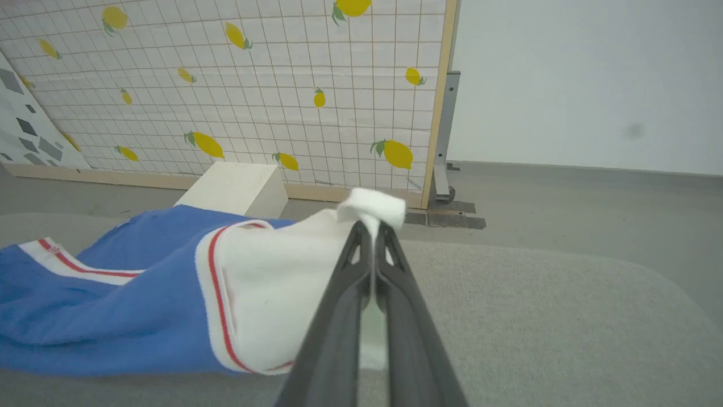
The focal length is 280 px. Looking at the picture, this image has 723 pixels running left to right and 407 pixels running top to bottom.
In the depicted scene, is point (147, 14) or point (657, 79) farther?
point (657, 79)

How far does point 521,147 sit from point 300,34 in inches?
29.62

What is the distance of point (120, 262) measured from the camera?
13.32 inches

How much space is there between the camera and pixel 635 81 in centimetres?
72.8

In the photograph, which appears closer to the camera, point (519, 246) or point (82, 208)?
point (519, 246)

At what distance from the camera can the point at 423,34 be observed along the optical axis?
587mm

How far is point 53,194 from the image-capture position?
1115 mm

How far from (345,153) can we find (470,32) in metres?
0.461

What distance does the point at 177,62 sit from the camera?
0.712m

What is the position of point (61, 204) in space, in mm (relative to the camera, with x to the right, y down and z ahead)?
(-1185, 3, 1060)

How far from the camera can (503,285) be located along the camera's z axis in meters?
0.305

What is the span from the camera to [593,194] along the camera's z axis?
92.6cm

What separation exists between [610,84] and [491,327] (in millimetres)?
867

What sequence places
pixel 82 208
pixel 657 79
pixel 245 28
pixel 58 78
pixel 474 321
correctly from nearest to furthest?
1. pixel 474 321
2. pixel 245 28
3. pixel 657 79
4. pixel 58 78
5. pixel 82 208

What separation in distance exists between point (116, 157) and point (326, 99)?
2.800 ft

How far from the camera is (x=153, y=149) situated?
0.934 m

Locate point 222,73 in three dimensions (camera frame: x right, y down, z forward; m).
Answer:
(-0.357, -0.335, 0.713)

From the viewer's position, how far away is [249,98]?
0.750 m

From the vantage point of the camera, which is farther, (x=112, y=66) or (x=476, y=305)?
(x=112, y=66)

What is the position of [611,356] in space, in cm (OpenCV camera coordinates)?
(22.5, 13.8, 24.2)

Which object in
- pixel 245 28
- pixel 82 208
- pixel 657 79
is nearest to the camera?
pixel 245 28

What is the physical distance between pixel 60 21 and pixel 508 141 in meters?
1.320

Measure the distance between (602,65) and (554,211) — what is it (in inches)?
16.85
